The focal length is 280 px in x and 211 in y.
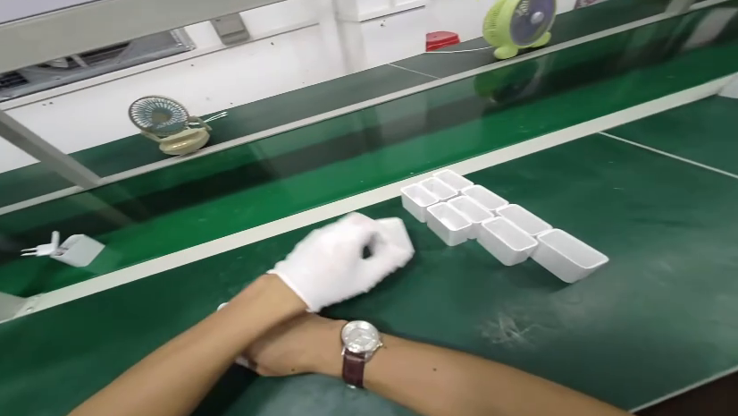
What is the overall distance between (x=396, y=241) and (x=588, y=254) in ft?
0.67

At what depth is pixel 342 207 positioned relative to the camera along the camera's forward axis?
0.49 m

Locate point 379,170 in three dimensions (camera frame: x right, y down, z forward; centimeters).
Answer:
(2.1, -10.3, 58.5)

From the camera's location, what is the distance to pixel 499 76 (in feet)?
3.44

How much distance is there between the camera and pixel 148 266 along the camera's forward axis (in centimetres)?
44.7

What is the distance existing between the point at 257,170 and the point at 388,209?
56.8cm

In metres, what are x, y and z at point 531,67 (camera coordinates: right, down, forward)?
(0.603, -0.694, 1.060)

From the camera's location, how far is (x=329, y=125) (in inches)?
78.24

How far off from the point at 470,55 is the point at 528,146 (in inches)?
38.13

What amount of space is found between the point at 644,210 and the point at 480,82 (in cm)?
87.1

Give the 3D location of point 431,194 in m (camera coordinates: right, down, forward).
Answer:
(0.097, -0.031, 0.473)

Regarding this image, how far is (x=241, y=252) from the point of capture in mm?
466

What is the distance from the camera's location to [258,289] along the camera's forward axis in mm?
289

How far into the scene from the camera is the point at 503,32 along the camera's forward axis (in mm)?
848

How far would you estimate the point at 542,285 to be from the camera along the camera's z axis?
0.41m

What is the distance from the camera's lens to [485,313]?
0.38m
